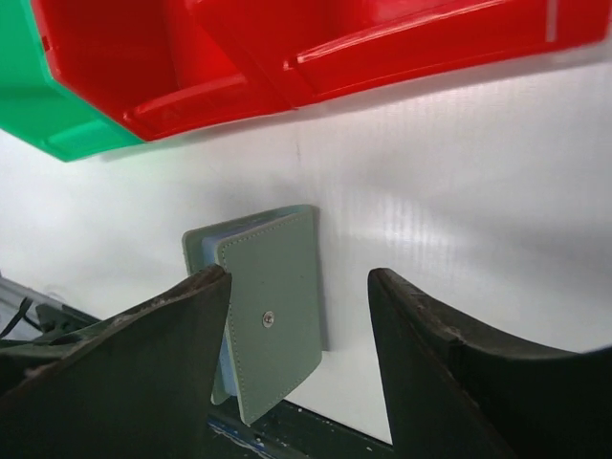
How distant is point (491,19) from the card holder located at (273,316)? Give it in cm.
About 15.6 cm
From where this photo was taken, how far away is the card holder located at (273,316)? Give it in cm.
About 19.4 cm
distance camera point (391,340)
Give it in cm.
About 11.2 cm
